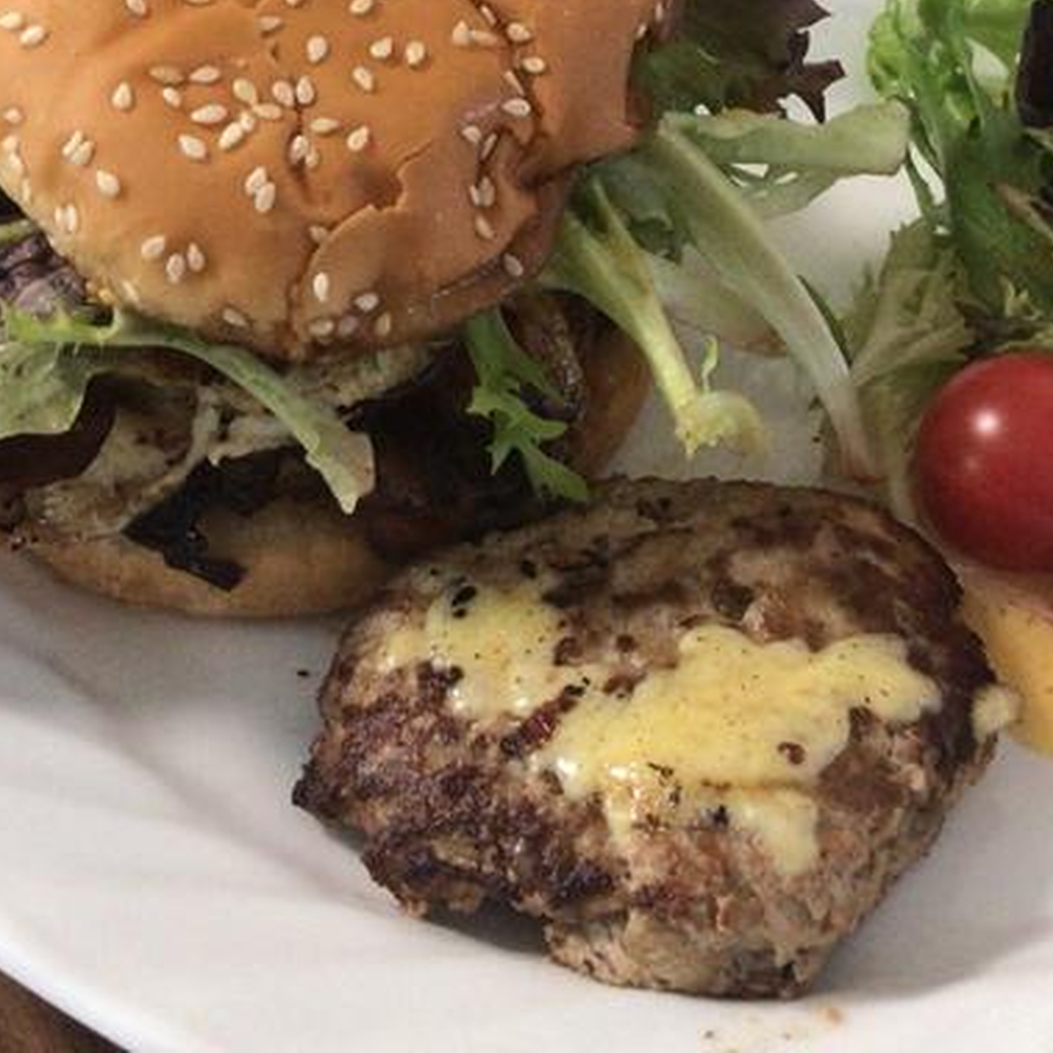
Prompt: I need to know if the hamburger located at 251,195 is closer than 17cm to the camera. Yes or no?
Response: no

